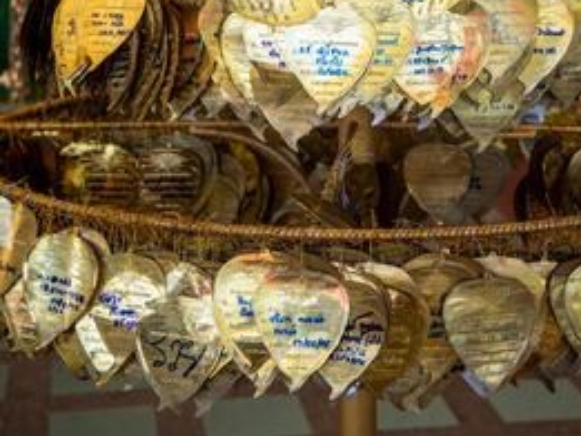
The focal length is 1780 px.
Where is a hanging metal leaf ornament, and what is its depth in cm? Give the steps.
Position in the image: (435, 294)
Edges: (412, 408), (441, 256)
Size in the image = √((441 − 412)² + (408 − 256)²) = 155 px
Physical size ≈ 14.6 cm
Depth = focal length × physical size ÷ size in the image = 1780 × 14.6 ÷ 155 = 167.7 cm
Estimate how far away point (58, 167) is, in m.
2.088
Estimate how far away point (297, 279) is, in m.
1.625
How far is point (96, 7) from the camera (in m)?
1.767
